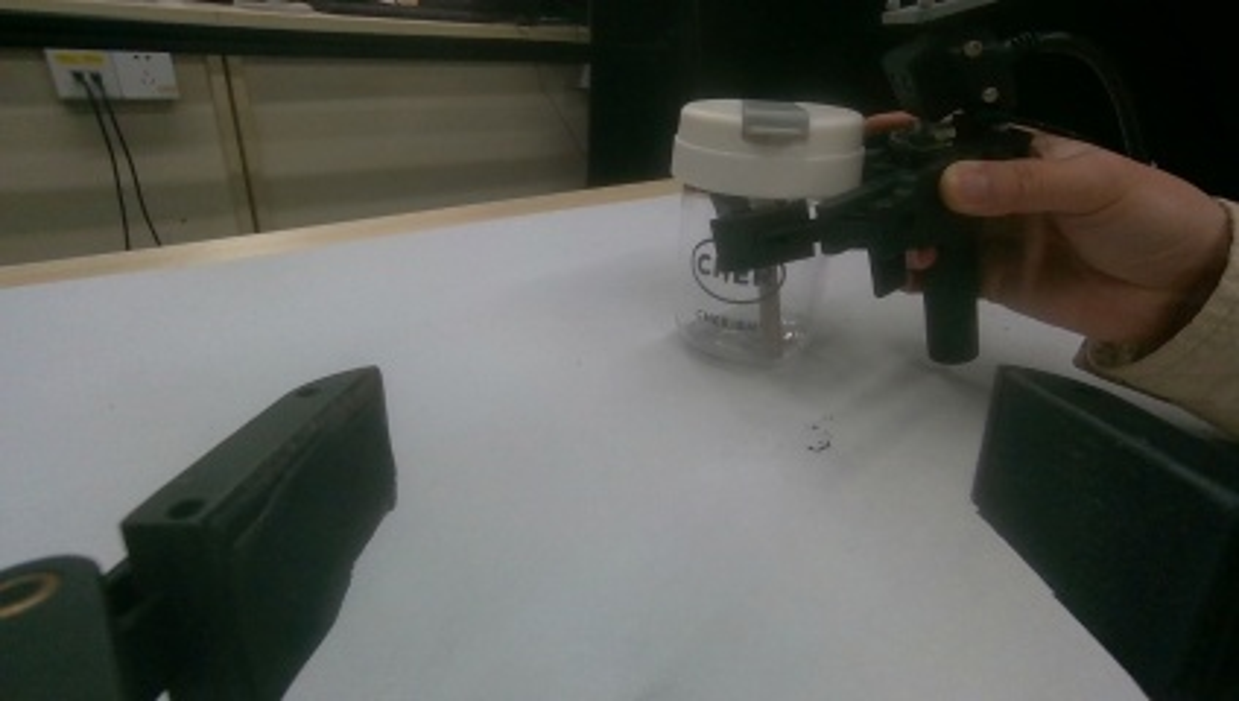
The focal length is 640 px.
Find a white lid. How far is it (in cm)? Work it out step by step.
Location: (758, 150)
Endpoints: (676, 148), (863, 148)
Apparent size = 863 − 676 = 187 px
True size ≈ 7.7 cm
Depth = focal length × true size ÷ apparent size = 640 × 7.7 ÷ 187 = 26.4 cm
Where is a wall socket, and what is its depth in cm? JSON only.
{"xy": [135, 74], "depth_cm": 113.9}
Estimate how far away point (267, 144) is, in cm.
134.4
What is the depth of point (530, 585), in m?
0.189
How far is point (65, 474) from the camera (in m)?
0.213
